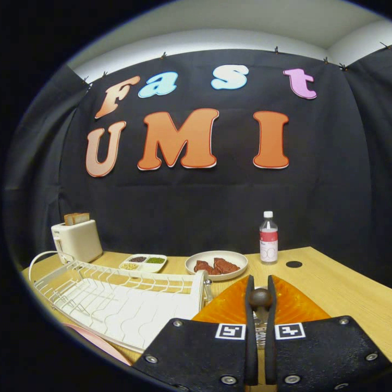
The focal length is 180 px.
> depth check: the small divided dish seen at (143, 262) beyond the orange plate seen at (227, 313)?
A. No
B. Yes
B. Yes
> What distance is the bottle seen at (268, 238) from the camera at?
A. 249 mm
B. 703 mm
C. 352 mm
D. 498 mm
D. 498 mm
> quick q: the spoon seen at (260, 298) under 140 mm from the cam?
A. Yes
B. No
A. Yes
> What's the z-distance of the wooden table seen at (369, 305) from the camera?
A. 282 mm
B. 542 mm
C. 76 mm
D. 147 mm
D. 147 mm
> What depth would a depth sensor at the camera report for the spot at pixel (329, 98)?
A. 630 mm
B. 1080 mm
A. 630 mm
> what is distance of the spot at pixel (348, 236) to the camera
A. 1240 mm
B. 2613 mm
C. 589 mm
D. 5504 mm
C. 589 mm
